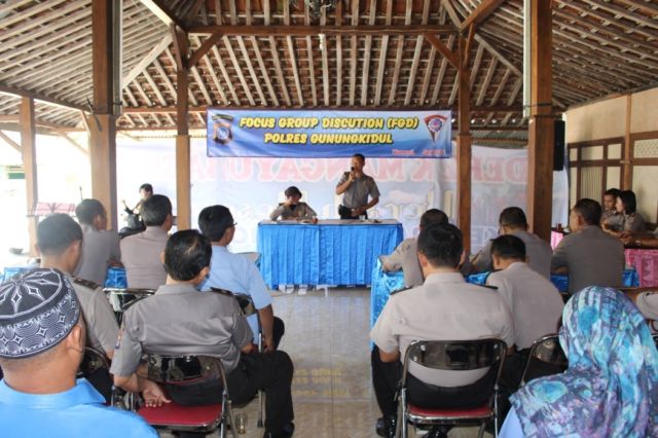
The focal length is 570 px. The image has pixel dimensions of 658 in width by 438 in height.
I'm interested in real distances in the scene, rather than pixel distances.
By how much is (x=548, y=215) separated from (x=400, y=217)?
599cm

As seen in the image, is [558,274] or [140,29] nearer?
[558,274]

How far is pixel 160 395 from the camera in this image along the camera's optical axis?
2523 mm

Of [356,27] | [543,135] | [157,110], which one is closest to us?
[543,135]

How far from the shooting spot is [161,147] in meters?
11.1

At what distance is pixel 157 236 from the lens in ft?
13.0

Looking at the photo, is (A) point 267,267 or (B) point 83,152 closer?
(A) point 267,267

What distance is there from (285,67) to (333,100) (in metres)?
1.57

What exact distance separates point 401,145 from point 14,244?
8.49 m

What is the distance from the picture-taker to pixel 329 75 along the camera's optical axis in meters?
11.3

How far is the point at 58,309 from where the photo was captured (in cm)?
112

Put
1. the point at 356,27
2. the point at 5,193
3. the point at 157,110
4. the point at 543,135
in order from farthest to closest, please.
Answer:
1. the point at 5,193
2. the point at 157,110
3. the point at 356,27
4. the point at 543,135

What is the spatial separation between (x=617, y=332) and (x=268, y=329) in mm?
2212

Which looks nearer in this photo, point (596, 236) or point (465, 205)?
point (596, 236)

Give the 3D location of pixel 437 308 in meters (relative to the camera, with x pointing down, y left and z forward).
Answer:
(0.39, -0.47, 2.44)

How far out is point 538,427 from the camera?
5.26ft

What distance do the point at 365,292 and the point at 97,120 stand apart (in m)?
3.86

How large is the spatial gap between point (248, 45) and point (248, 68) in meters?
0.66

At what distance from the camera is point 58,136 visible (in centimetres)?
1462

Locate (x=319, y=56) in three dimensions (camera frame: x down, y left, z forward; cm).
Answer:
(-307, 18, 1073)

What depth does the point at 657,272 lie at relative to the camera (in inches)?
267

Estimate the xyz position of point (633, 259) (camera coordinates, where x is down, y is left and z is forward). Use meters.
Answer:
(0.49, -3.67, 6.85)

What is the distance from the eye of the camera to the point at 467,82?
9375 millimetres
